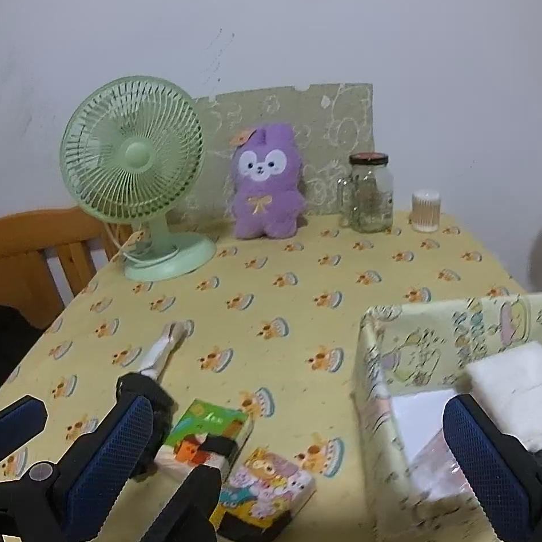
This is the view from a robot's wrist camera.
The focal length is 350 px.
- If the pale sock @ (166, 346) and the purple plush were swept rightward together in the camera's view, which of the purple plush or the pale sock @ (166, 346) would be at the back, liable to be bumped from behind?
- the pale sock
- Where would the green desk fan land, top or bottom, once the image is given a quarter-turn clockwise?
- top
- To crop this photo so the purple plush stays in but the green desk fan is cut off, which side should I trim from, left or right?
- left
